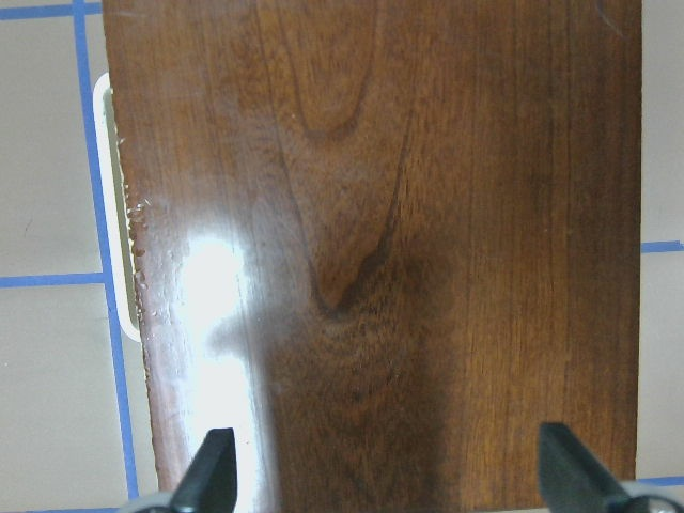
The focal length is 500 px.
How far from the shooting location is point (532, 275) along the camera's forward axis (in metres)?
0.255

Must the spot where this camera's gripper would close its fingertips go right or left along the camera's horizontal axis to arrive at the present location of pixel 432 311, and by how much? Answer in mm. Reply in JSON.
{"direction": "right", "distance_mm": 33}

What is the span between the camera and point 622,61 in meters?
0.241

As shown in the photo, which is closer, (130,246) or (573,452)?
(573,452)

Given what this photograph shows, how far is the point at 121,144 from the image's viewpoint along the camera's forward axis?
24.6cm

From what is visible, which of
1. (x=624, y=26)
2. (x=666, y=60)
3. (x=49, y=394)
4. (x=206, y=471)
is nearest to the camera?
(x=206, y=471)

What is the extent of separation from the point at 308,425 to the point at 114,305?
0.295 m

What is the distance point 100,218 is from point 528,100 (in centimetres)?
39.1

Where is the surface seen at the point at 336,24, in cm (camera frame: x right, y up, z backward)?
(-0.4, 11.3, -23.9)

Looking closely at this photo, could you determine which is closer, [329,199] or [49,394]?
[329,199]

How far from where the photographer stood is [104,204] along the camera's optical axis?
464 mm

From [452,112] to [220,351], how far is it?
169 mm

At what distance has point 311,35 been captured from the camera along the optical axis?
0.785 feet

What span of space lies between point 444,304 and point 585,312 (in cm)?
7.4

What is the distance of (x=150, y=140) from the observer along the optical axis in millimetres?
245

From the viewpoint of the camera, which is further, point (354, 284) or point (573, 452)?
point (354, 284)

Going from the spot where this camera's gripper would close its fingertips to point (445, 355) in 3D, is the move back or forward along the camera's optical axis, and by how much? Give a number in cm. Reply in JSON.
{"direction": "forward", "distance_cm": 10.0}

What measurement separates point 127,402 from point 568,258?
0.427 metres

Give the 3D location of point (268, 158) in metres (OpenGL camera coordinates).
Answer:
(-0.038, 0.050, -0.247)

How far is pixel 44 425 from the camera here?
1.605 ft

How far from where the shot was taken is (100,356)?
48.1 centimetres

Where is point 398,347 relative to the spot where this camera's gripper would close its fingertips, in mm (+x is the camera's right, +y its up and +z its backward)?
(15, 11, -100)

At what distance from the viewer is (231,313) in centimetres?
25.7

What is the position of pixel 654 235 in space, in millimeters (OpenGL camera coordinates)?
(295, 22, -471)

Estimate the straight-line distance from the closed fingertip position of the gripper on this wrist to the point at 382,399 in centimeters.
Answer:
10.5

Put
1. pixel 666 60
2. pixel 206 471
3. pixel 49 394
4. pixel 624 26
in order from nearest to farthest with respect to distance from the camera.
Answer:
1. pixel 206 471
2. pixel 624 26
3. pixel 666 60
4. pixel 49 394

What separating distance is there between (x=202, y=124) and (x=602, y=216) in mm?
206
